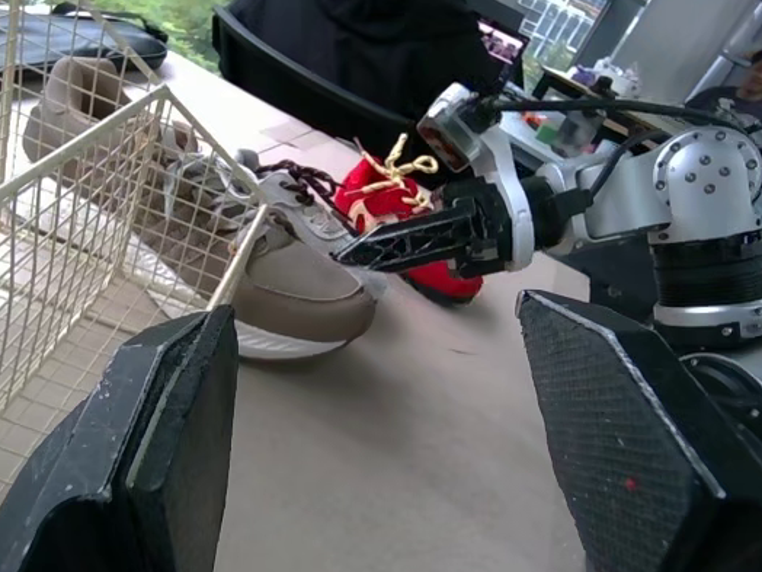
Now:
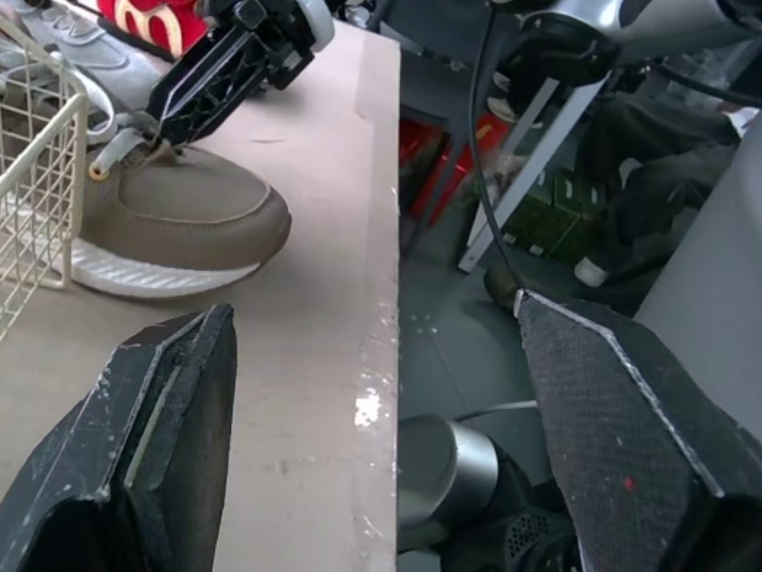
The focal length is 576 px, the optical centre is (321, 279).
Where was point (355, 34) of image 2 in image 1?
[549, 265]
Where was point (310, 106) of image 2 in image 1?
[503, 326]
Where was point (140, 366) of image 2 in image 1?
on the gripper
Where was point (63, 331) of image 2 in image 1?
[268, 496]
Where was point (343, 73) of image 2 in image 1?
hidden
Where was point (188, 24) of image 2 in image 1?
hidden
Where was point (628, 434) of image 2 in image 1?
on the gripper
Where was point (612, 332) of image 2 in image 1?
on the gripper
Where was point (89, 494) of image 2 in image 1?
on the gripper
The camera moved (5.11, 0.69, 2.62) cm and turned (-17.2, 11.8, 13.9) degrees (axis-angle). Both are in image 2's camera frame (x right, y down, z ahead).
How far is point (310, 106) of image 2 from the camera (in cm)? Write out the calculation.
Same point in image 1: (503, 326)
Lens distortion: small
Corrected for the turn = (503, 326) rotated by (17.2, -11.8, -13.9) degrees = (367, 123)
Disparity in x = 367 − 310 = 57 px
Pixels from centre = 367 − 321 = 46 px
Depth = (focal length × move right − pixels from centre × move ahead) ÷ disparity = (576 × 5.11 − 46 × 2.62) ÷ 57 = (2943.36 − 120.52) ÷ 57 = 2822.84 ÷ 57 = 49.5 cm
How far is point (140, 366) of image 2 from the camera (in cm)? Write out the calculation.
Same point in image 1: it moves with the camera, so can't triangulate
Estimated depth ≈ 7.2 cm
